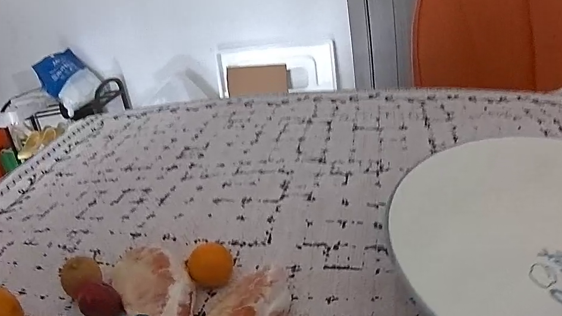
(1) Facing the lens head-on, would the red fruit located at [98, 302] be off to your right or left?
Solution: right
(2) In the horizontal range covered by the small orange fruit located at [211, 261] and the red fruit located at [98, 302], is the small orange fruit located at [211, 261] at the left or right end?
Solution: right
